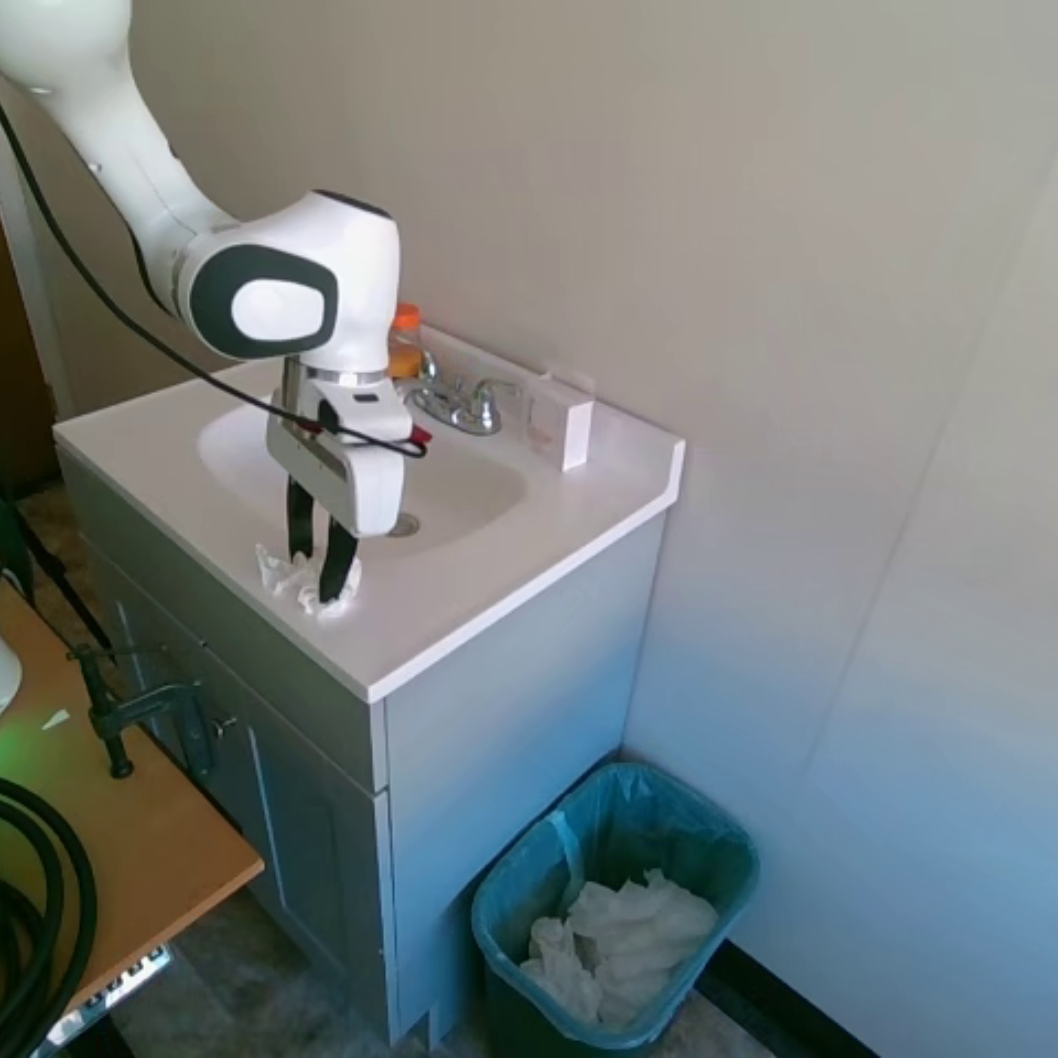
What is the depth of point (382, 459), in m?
0.70
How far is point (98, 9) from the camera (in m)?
0.50
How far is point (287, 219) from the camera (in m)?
0.65
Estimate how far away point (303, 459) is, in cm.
77.7
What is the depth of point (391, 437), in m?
0.70
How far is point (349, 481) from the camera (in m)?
0.71
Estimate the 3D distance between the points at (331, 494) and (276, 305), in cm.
17.2
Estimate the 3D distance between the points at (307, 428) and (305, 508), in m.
0.11
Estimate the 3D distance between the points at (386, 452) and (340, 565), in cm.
13.2
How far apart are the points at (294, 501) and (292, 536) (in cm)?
3.7
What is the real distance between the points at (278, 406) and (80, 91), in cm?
30.6
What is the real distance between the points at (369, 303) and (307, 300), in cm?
5.9
